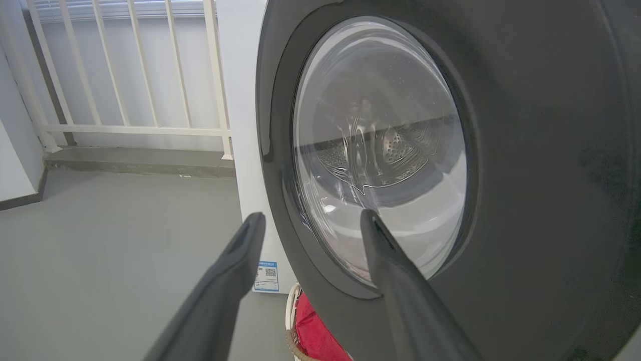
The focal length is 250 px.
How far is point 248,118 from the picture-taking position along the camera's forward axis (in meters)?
0.453

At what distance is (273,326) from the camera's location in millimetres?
577

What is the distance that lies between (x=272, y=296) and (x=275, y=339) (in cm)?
11.0

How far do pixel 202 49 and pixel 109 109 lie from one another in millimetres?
613

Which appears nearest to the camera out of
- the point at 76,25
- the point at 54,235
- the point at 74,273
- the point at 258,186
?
the point at 258,186

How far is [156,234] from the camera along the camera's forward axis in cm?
87.5

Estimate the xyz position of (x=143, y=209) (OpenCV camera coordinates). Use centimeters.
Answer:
(-71.1, 14.4, 100.9)

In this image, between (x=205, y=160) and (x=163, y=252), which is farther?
(x=205, y=160)

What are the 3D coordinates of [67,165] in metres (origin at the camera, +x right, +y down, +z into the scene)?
(-1.372, -0.048, 1.320)

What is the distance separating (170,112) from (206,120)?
0.181 meters

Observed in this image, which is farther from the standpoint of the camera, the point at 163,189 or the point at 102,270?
the point at 163,189

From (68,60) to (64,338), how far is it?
1.292 m

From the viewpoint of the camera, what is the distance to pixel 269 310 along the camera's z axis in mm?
615

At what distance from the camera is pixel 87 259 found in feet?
2.470

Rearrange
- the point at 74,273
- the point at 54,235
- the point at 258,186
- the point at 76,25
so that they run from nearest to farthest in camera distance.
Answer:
1. the point at 258,186
2. the point at 74,273
3. the point at 54,235
4. the point at 76,25

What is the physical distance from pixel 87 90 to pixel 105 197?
573mm

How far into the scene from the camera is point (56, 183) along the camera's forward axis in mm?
1195

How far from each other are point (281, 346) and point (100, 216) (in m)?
0.904

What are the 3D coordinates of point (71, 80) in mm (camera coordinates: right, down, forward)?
(-1237, -472, 1202)

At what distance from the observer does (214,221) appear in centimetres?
94.3

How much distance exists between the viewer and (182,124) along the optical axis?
125.9cm

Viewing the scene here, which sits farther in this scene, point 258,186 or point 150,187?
point 150,187

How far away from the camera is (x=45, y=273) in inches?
27.22
